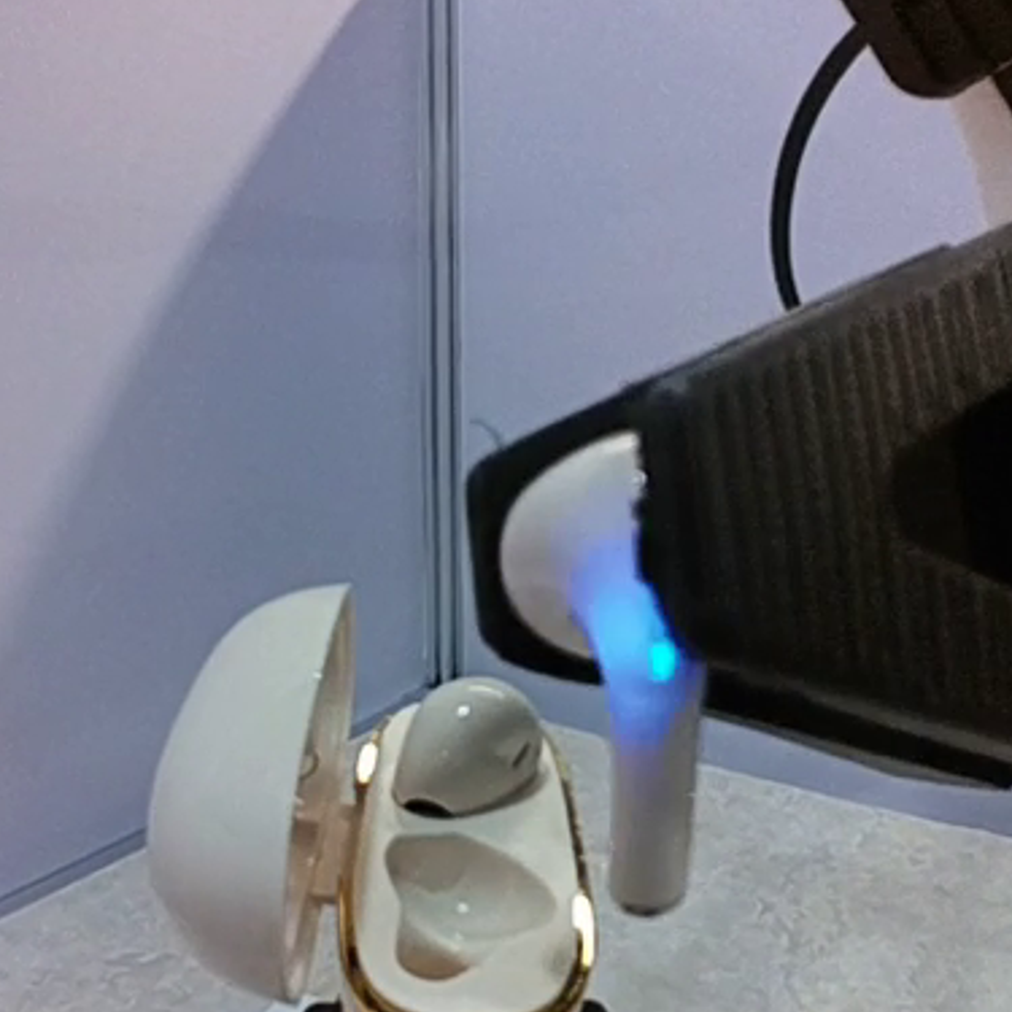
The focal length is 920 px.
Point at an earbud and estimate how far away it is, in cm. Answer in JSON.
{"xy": [473, 738], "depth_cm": 8.9}
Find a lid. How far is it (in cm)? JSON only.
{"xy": [252, 765], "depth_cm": 7.4}
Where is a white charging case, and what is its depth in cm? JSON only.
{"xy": [468, 913], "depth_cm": 7.4}
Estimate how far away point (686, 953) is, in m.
0.585
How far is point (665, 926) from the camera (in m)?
0.613
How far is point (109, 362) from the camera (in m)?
0.670
